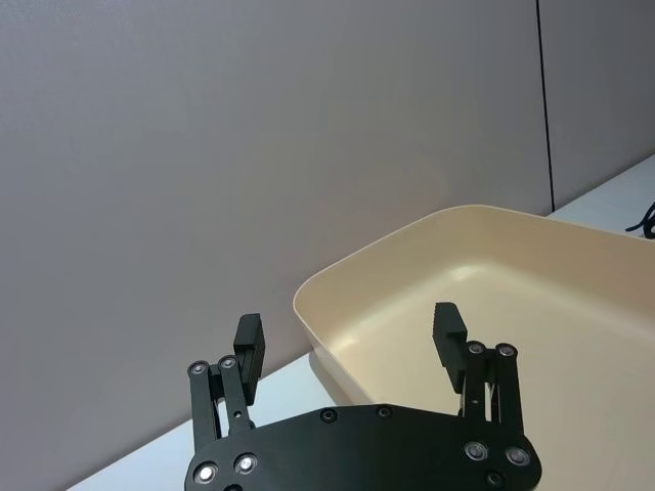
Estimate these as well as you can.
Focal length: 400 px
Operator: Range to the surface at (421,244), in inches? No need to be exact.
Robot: 17 inches
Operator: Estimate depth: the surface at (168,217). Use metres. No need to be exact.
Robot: 0.32 metres
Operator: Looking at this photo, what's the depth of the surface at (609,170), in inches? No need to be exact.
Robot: 24 inches
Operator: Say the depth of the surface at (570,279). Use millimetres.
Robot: 376 millimetres
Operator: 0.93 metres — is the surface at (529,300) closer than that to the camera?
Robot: yep
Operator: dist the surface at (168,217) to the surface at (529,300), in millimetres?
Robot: 345 millimetres
